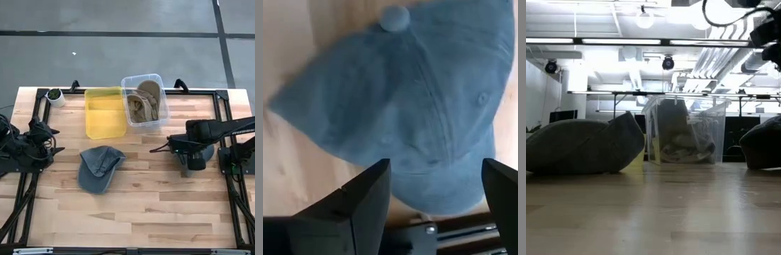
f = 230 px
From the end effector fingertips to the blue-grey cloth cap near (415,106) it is 3.2 in.
